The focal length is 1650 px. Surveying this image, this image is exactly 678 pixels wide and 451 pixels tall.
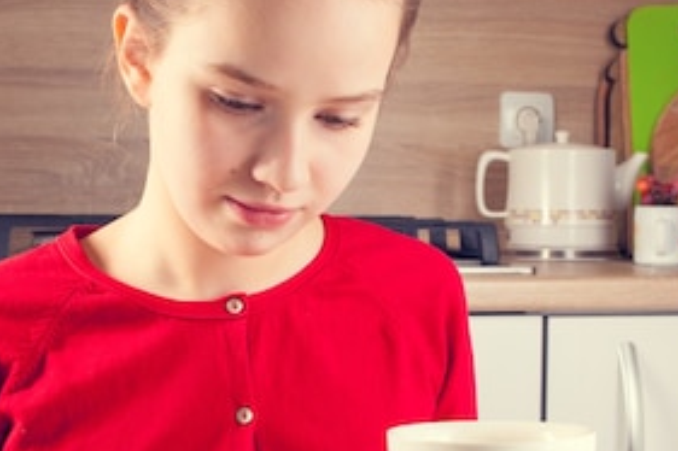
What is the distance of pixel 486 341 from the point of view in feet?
7.22

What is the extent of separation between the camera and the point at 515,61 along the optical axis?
9.27 feet

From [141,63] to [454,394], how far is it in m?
0.38

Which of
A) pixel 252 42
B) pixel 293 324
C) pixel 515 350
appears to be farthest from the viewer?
pixel 515 350

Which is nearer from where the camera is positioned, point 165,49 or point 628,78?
point 165,49

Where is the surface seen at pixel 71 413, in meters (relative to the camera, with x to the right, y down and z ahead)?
(-0.19, 0.13, 1.17)

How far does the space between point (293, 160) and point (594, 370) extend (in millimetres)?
1347

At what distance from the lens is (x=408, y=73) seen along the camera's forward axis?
2.77 metres

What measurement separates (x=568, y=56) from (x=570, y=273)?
68cm

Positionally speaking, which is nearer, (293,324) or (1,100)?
(293,324)

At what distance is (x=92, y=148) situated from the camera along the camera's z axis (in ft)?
8.62

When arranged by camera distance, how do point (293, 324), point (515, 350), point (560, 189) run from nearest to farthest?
point (293, 324), point (515, 350), point (560, 189)

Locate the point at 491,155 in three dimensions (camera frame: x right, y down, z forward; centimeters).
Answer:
(25, -11, 271)

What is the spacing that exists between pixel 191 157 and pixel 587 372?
1323 mm

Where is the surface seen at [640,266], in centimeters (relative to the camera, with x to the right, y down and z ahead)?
(46, 6, 251)

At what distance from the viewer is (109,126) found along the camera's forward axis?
2630 millimetres

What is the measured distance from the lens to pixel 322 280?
1.28 meters

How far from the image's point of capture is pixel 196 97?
1015 millimetres

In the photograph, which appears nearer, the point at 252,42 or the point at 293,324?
the point at 252,42

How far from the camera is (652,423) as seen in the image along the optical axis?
7.48 feet

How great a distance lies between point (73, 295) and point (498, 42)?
5.65ft

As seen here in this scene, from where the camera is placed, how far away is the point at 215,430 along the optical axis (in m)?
1.18

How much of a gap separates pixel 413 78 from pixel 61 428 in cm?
168
